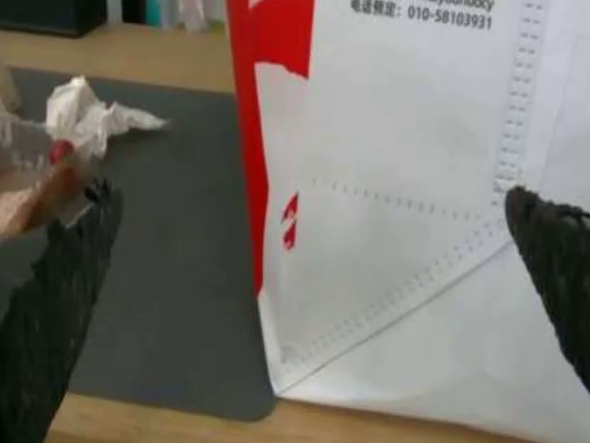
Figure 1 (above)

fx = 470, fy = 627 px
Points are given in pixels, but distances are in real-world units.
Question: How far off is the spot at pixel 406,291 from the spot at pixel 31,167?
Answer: 34.5 centimetres

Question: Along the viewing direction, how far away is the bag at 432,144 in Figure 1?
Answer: 20.3 centimetres

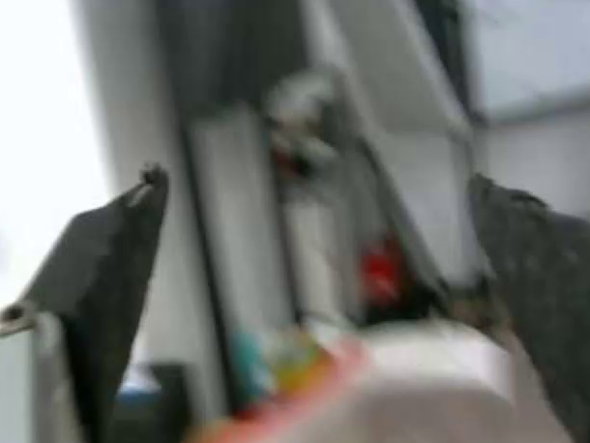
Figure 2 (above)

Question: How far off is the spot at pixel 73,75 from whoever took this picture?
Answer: 79.2 centimetres

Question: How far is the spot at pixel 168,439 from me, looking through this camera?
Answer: 74.8 centimetres

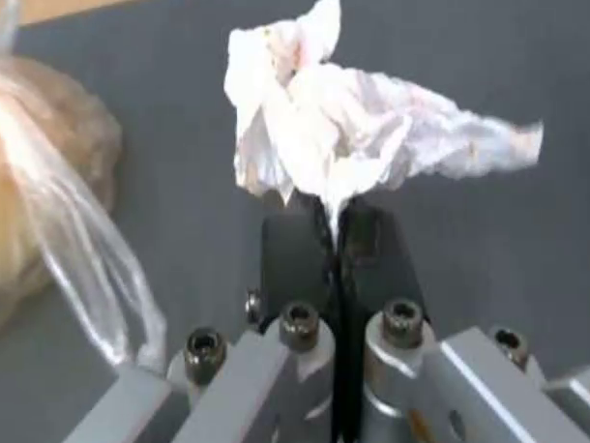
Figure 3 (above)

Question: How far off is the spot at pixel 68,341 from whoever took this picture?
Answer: 15.9 centimetres

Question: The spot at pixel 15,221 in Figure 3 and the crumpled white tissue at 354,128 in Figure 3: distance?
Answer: 11.6 centimetres

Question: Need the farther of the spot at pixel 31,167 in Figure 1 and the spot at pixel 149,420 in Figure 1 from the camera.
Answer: the spot at pixel 31,167 in Figure 1

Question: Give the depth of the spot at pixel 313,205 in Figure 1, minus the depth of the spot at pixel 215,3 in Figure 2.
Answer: -66.5 centimetres

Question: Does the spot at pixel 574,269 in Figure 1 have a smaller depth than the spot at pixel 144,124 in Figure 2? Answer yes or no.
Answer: yes

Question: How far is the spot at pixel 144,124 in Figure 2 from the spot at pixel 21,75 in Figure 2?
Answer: 22.7 centimetres

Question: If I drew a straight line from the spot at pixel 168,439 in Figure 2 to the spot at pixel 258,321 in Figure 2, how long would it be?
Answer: 44.3 centimetres

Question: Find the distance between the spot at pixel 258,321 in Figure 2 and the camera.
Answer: 117.1 centimetres

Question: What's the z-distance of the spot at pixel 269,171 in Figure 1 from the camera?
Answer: 23.8 centimetres

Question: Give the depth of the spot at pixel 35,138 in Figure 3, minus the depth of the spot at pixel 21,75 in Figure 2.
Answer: -67.9 centimetres

